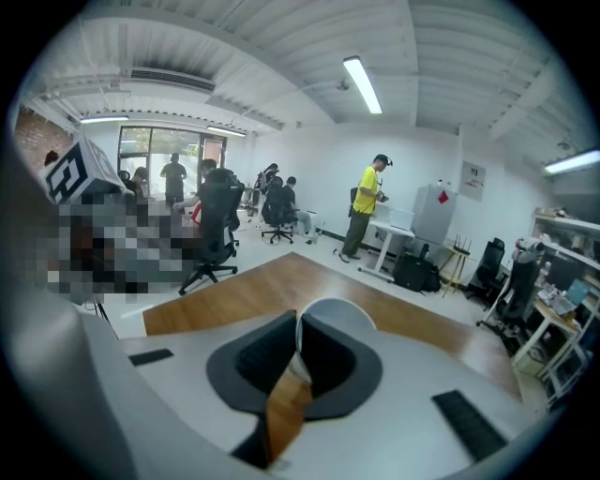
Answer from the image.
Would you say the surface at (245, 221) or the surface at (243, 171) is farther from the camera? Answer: The surface at (243, 171).
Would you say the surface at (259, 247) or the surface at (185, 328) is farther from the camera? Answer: The surface at (259, 247).
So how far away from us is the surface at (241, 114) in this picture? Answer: About 258cm.
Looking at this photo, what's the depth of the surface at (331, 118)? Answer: About 249cm.
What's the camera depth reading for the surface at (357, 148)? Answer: About 257cm.
